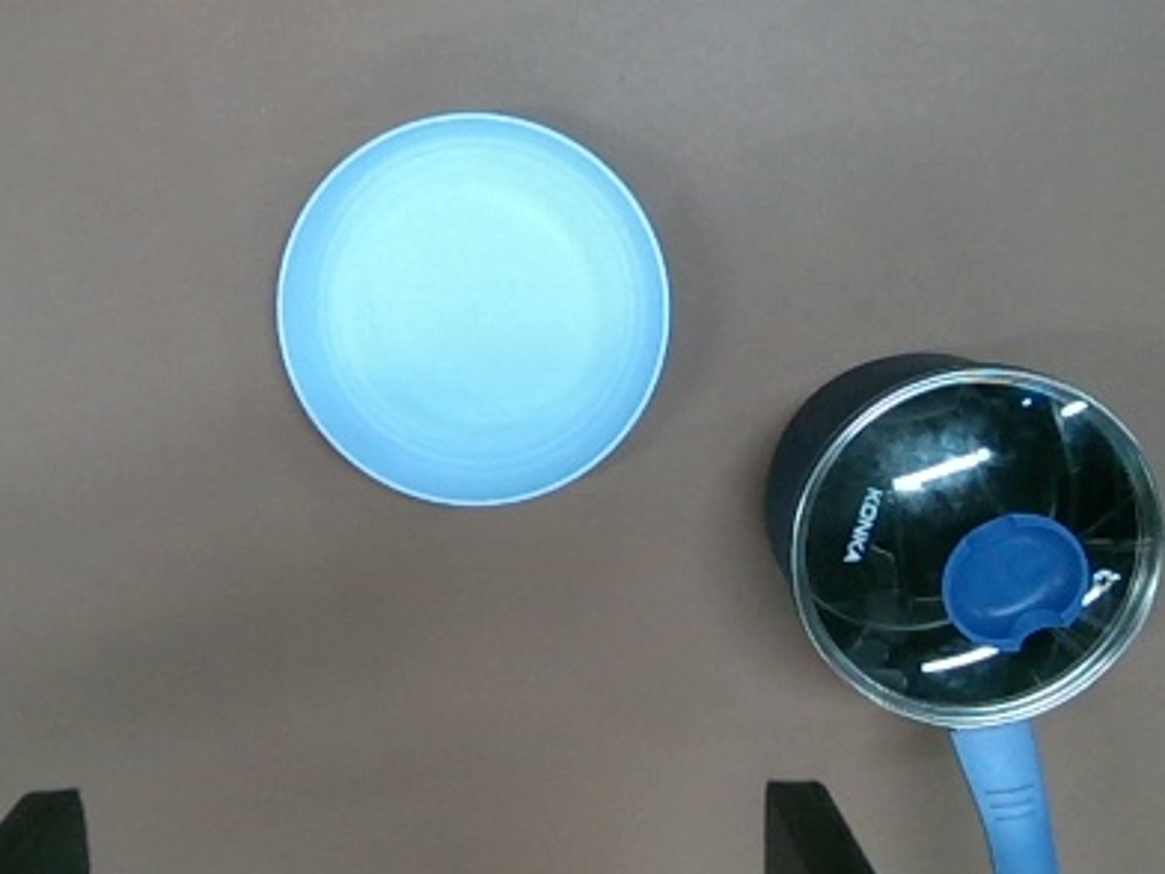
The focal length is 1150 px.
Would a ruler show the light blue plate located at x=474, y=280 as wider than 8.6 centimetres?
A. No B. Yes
B.
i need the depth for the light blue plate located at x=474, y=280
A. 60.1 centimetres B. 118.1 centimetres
A.
